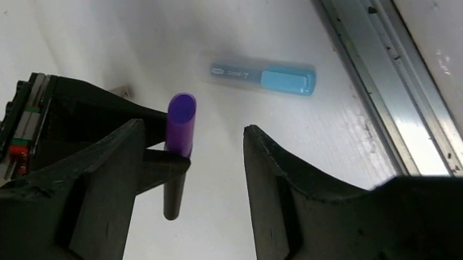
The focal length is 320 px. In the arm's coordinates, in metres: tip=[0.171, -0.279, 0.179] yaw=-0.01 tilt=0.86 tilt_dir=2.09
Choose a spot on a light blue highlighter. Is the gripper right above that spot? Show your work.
Light blue highlighter: at (263, 76)
Spot straight below the gripper: (286, 88)
Error right in the picture ≈ -0.022 m
Error up in the picture ≈ 0.010 m
Picture right, in the arm's axes = (cos(yaw), sin(yaw)) = (cos(-0.01), sin(-0.01)) = (1.000, -0.010)
Picture up, in the arm's axes = (-sin(yaw), cos(yaw)) = (0.010, 1.000)
Move = error right × picture right + error up × picture up = -0.022 × (1.000, -0.010) + 0.010 × (0.010, 1.000) = (-0.022, 0.010) m
Target = tip + move = (0.171, -0.279) + (-0.022, 0.010) = (0.149, -0.269) m
Length of the move = √((-0.022)² + 0.010²) = 0.024 m
Lined up (within 0.02 m)? 0.024 ≥ 0.02, so no
